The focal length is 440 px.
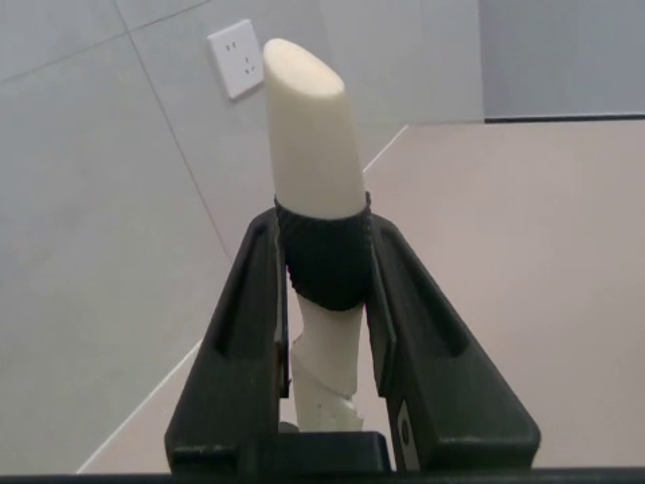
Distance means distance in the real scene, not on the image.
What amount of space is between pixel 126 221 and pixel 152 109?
0.461 ft

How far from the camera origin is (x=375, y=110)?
95.7 cm

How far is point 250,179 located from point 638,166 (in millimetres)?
633

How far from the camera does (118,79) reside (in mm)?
483

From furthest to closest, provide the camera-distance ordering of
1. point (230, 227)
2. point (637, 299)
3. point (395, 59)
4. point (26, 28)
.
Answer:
1. point (395, 59)
2. point (230, 227)
3. point (637, 299)
4. point (26, 28)

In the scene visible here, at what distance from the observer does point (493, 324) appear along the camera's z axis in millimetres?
531

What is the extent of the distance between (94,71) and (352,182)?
0.48 m

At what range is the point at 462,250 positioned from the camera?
663 millimetres

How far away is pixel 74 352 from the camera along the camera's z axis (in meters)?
0.48

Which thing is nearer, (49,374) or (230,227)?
(49,374)

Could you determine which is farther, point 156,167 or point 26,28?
point 156,167

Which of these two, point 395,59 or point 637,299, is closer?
point 637,299

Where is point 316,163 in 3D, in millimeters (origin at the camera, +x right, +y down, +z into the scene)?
(-2, -16, 90)

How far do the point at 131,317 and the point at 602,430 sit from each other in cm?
51.9

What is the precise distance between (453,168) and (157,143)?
0.57 m

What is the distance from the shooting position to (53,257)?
45.0 centimetres

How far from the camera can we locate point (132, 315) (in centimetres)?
54.1

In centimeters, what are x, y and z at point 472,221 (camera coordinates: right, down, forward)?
(23.7, -3.3, 72.0)

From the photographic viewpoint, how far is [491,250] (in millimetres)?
648

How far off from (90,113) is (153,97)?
8.5 cm

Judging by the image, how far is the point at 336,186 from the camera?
0.305ft

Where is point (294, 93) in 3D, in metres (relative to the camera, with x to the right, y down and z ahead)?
(-0.006, -0.029, 0.084)

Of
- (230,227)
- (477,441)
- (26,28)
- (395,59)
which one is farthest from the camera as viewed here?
(395,59)
